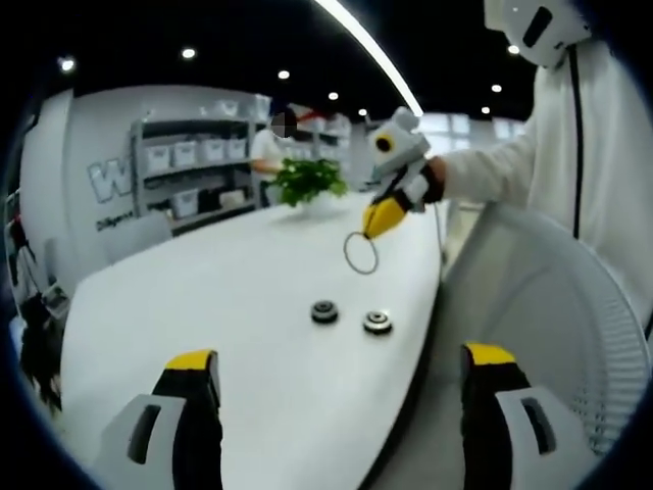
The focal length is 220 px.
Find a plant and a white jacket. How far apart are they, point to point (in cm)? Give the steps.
Plant: at (302, 179), depth ≈ 92.6 cm
White jacket: at (500, 170), depth ≈ 26.3 cm
Gap in the image plane ≈ 45.8 cm
Depth gap = 92.6 − 26.3 = 66.3 cm
Total distance = √(gap in the image plane² + depth gap²) = √(45.8² + 66.3²) = 80.6 cm
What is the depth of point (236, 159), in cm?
215.9
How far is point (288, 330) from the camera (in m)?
0.306
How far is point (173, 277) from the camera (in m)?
0.486
